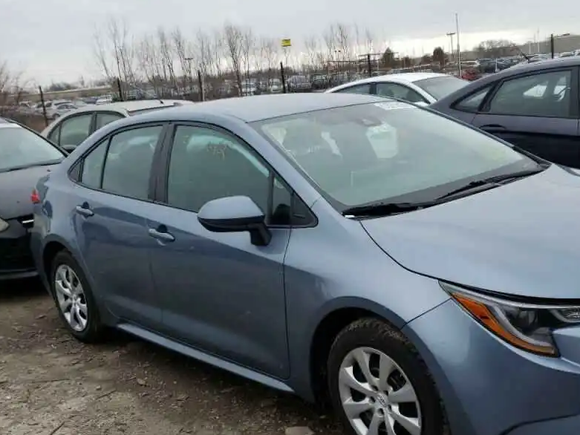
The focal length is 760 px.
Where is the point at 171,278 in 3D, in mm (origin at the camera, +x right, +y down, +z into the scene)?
(-632, 330, 4130)

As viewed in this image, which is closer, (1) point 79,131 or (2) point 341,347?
(2) point 341,347

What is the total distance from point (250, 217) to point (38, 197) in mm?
2736

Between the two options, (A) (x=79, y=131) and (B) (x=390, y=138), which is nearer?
(B) (x=390, y=138)

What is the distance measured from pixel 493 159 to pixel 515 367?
164 cm

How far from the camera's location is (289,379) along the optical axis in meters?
3.50

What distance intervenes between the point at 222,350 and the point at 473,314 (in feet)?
5.22

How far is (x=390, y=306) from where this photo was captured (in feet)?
9.45

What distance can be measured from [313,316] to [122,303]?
1.81m

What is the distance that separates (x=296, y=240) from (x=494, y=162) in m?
1.25

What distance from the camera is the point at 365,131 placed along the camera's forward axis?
157 inches

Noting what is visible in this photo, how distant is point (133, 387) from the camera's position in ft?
14.8

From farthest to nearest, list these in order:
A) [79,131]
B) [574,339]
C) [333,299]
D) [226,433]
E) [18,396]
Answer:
1. [79,131]
2. [18,396]
3. [226,433]
4. [333,299]
5. [574,339]

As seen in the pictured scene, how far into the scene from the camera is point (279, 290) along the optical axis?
341 cm

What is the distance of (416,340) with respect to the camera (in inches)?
110

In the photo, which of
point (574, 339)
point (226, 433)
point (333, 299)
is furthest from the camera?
point (226, 433)

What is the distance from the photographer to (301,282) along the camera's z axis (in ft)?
10.8

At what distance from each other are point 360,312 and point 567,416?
912 millimetres

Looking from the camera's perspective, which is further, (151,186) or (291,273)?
(151,186)

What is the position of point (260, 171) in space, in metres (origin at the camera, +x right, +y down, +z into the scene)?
(-0.14, -0.22, 3.69)

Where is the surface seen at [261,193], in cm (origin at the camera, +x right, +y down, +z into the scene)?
(-14, -11, 366)

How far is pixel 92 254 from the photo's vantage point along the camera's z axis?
4.84 m

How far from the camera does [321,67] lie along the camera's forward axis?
1389 inches
